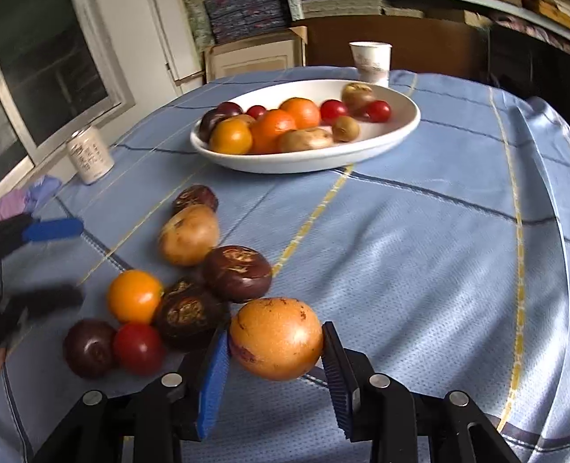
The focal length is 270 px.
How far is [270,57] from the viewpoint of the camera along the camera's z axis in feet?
4.020

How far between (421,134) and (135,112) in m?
1.465

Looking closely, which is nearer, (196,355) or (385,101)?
(196,355)

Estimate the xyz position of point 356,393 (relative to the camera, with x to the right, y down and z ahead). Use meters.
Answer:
(0.022, 0.047, 0.069)

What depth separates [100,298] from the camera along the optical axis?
0.595ft

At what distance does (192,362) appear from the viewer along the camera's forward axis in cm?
8.4

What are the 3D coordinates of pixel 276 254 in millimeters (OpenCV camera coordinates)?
(-5, 15, 182)

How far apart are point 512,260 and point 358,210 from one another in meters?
0.123

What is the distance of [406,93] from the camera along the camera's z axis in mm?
393

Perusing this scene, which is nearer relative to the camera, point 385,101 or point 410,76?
point 385,101

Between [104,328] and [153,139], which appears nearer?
[104,328]

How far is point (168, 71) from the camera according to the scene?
1297 millimetres

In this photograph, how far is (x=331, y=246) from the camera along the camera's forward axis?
0.586 ft

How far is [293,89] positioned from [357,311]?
1.148 feet

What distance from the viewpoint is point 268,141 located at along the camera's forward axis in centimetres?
24.0

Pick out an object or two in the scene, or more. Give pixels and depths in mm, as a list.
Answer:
- blue tablecloth (431, 246): 164 mm
- speckled orange fruit (275, 339): 98 mm

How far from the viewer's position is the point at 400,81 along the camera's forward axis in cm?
43.5

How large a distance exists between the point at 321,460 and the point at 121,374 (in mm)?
125
